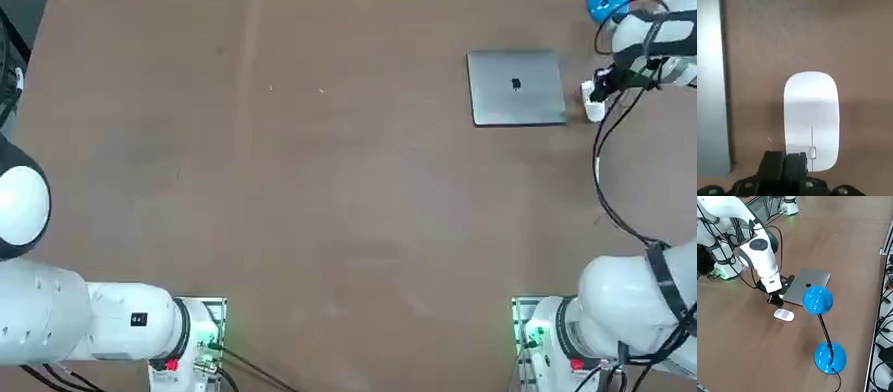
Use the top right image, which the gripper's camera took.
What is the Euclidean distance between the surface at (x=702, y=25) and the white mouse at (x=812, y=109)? 0.146 m.
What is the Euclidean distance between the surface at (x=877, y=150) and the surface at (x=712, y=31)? 0.226 m.
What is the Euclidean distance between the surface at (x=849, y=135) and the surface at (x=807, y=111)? 0.060 m.
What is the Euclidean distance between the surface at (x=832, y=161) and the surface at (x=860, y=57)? 0.118 m.
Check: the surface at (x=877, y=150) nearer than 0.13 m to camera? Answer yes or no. No.
